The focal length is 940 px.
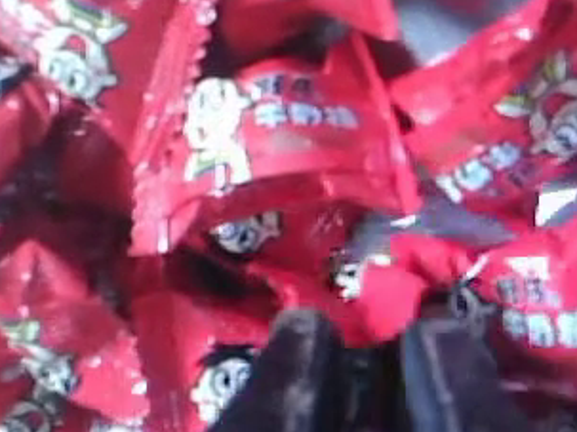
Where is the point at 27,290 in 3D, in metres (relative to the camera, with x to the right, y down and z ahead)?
(-0.036, 0.010, 0.136)

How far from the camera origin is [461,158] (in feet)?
0.371

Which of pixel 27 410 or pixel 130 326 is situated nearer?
pixel 130 326

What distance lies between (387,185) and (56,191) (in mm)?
53

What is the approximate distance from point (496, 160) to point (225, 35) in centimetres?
4.0

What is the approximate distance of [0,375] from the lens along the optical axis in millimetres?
153

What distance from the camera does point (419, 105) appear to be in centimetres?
11.7

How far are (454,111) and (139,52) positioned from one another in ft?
0.144

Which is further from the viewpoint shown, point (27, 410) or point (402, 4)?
point (27, 410)

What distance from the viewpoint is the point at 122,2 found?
0.407 feet

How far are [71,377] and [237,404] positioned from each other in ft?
0.180

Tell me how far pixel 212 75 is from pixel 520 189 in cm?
4.5

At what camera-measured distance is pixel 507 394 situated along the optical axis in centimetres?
9.4

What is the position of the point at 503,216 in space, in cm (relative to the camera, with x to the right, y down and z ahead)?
(2.8, 0.0, 12.1)

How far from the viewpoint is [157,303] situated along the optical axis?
134 millimetres

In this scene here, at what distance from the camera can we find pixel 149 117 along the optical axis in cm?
13.2

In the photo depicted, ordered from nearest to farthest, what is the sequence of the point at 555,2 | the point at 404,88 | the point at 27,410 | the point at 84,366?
1. the point at 555,2
2. the point at 404,88
3. the point at 84,366
4. the point at 27,410

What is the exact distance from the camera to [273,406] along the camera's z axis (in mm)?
93

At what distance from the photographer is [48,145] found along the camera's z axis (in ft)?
0.471

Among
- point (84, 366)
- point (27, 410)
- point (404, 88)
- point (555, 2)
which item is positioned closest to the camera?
point (555, 2)

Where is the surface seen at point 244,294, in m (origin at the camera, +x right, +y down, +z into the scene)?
(-0.006, 0.011, 0.141)

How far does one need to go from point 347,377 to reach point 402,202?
0.025 metres

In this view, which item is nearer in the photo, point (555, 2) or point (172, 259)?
point (555, 2)
